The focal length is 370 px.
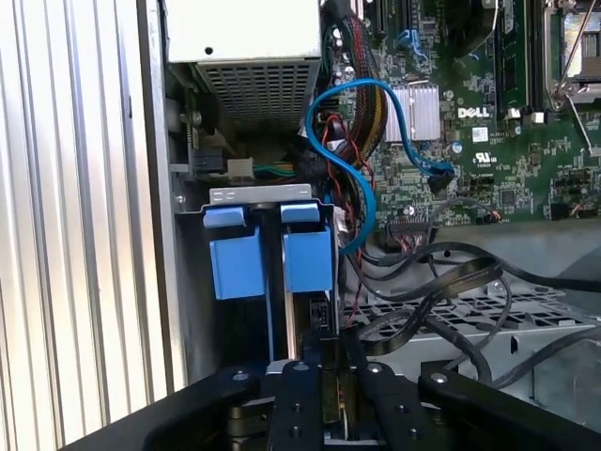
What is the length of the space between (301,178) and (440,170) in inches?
4.93

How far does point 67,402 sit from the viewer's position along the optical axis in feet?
1.016

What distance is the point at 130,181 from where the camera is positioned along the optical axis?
309 mm

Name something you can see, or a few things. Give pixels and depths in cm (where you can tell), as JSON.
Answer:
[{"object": "disk", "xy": [298, 319], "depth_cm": 17.0}, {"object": "blue wire", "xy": [369, 200]}]

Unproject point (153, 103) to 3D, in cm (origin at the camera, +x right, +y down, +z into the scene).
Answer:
(-5.8, -5.0, 14.6)

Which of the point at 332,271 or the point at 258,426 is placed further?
the point at 332,271

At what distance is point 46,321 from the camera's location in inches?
12.07

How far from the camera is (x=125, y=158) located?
12.13 inches

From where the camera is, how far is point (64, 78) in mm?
301

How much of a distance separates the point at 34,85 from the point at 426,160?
324 mm

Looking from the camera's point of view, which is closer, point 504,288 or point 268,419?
point 268,419

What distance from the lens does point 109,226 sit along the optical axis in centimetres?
30.9

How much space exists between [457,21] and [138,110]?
0.256 meters

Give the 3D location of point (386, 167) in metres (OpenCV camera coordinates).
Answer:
(0.070, -0.050, 0.299)

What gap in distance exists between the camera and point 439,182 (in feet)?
0.983

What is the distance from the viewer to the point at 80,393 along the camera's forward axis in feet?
1.019

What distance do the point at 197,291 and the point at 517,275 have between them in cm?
26.6

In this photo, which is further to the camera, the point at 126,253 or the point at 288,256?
the point at 126,253
